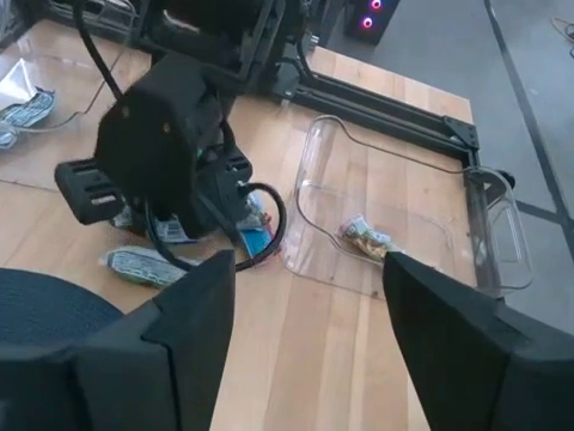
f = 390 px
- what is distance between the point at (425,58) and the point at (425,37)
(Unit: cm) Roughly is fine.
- 30 cm
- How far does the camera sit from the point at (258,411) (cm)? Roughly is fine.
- 35 cm
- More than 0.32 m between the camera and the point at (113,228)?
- yes
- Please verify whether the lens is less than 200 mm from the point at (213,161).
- no
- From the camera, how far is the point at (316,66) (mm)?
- 702 mm
